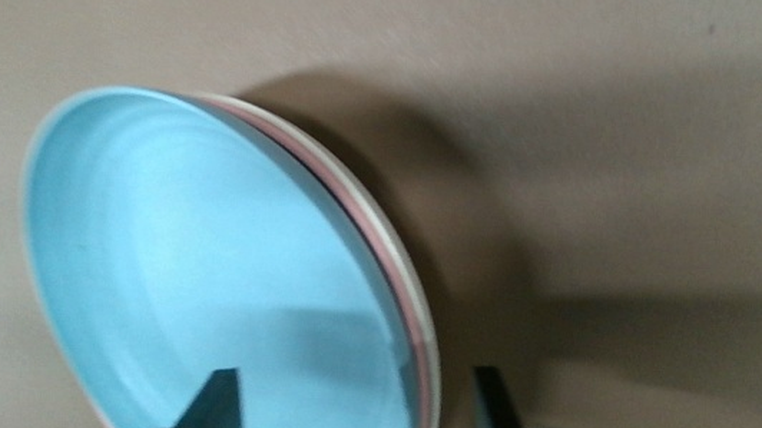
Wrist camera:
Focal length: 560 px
From the fingertips, how far forward (along the gripper axis) is the light blue plate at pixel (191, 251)?
6.8 cm
From the camera's perspective on the wrist, up or down to point at the light blue plate?
up
How much do the fingers need to go left or right to get in line with the light blue plate?
left by 7.2 cm
